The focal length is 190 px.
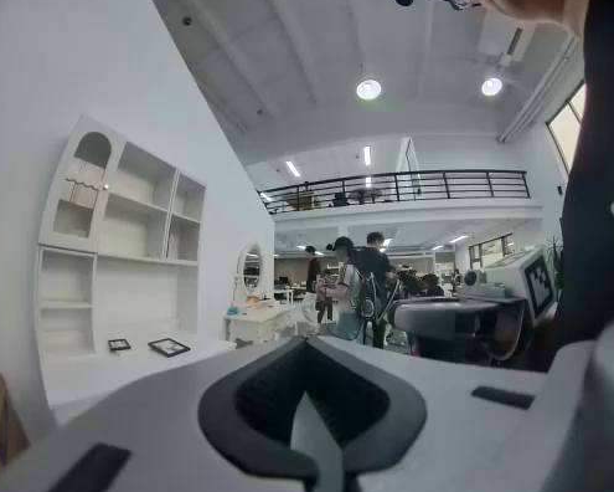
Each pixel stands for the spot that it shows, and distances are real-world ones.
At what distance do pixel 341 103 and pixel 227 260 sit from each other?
4.418 meters

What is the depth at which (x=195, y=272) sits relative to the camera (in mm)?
1240

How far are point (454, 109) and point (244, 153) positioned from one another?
5658mm

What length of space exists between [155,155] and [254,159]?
4396mm

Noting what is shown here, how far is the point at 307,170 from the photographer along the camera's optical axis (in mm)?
5826

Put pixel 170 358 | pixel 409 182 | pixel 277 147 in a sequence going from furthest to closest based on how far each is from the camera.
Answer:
pixel 277 147
pixel 409 182
pixel 170 358

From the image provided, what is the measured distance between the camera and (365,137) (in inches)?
160.68

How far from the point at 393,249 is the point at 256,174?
502.3 cm

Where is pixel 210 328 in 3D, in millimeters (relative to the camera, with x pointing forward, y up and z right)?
(1538, -771, -899)

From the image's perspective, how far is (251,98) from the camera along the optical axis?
11.821ft

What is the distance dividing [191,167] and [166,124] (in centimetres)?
41.1

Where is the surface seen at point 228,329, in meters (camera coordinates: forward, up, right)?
(1.761, -0.874, -0.812)

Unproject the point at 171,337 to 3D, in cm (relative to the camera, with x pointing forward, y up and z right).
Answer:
(102.1, -61.8, -91.3)

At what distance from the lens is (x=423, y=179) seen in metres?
3.886

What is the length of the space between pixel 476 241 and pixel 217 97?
8.584 meters

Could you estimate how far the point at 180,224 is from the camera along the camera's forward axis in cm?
126.0

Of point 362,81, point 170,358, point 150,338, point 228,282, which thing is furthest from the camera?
point 362,81

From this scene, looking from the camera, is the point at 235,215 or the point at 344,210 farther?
the point at 344,210

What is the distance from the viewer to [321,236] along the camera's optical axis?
5.234 metres

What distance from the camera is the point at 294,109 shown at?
4053 mm

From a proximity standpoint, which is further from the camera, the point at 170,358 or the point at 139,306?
the point at 139,306

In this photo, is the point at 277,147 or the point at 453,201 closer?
the point at 453,201

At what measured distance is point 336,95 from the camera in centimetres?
360.7
